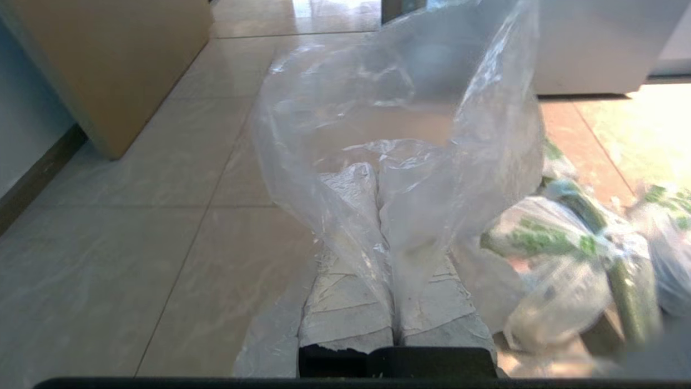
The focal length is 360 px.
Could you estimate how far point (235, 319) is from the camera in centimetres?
81.5

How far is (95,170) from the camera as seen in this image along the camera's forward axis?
1226mm

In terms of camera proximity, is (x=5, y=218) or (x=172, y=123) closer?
(x=5, y=218)

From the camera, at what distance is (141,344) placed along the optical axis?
786 mm

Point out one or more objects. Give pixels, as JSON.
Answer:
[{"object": "trash bag", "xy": [398, 112]}]

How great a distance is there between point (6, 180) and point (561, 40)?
5.939ft

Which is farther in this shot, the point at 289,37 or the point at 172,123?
the point at 289,37

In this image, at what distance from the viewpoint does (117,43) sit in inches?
49.25

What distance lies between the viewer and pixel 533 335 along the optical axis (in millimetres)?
690

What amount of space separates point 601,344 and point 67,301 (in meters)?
1.229

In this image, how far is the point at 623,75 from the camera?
1.270m

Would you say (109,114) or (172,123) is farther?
(172,123)

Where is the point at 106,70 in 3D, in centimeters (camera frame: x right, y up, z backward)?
(-80.1, 41.5, -119.5)

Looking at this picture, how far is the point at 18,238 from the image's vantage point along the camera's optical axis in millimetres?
1028

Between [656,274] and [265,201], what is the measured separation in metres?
0.956

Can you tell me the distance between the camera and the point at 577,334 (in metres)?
0.749

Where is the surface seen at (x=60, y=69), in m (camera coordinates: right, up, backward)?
(-0.819, 0.360, -1.022)

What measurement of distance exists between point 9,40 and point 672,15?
205.0 centimetres
